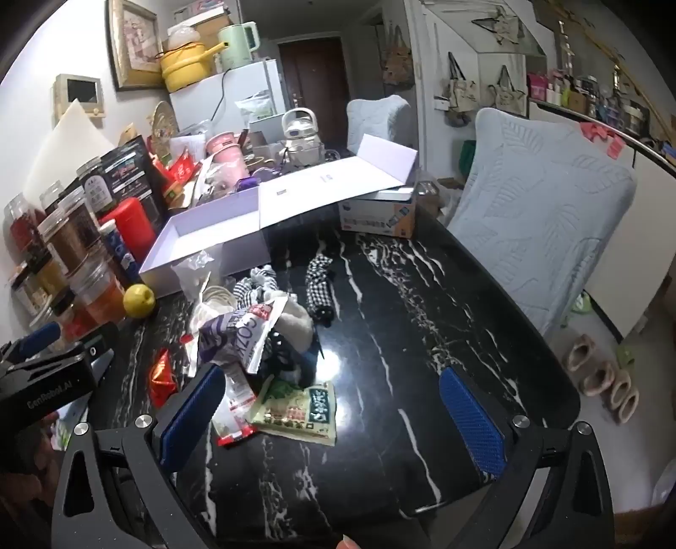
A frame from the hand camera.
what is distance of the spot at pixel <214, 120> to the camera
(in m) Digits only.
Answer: 0.911
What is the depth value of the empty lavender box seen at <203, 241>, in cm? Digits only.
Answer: 48.3
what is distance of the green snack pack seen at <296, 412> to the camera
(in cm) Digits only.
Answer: 19.9
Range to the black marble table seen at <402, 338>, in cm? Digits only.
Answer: 25.8
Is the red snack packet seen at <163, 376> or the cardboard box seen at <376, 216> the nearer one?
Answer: red snack packet
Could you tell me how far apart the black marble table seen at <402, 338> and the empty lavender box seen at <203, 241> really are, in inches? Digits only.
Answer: 17.0
